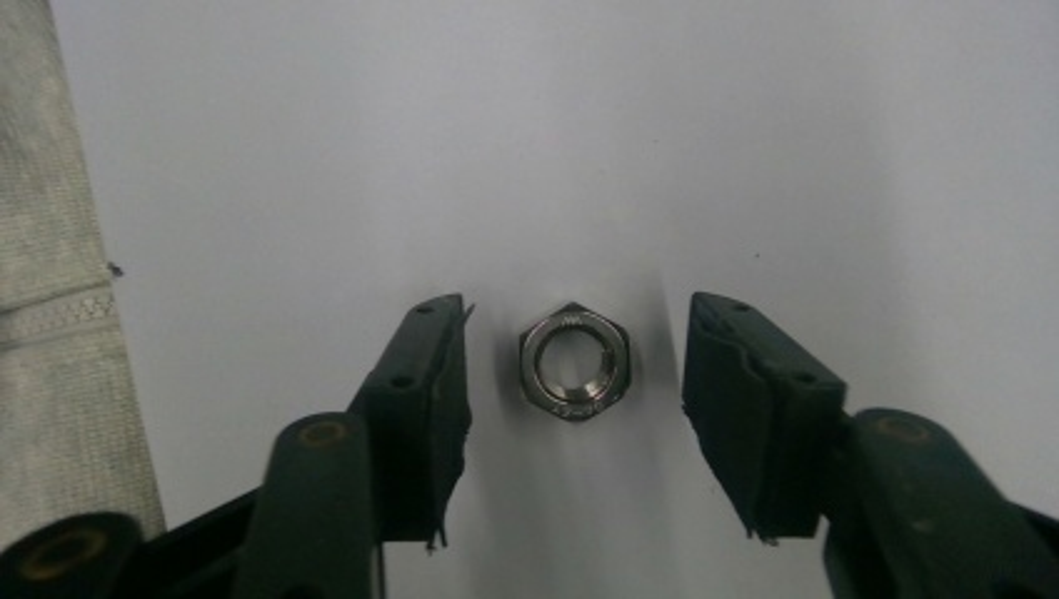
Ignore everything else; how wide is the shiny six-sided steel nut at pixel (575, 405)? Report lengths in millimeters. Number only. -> 22
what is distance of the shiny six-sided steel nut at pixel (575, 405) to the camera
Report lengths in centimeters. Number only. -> 11
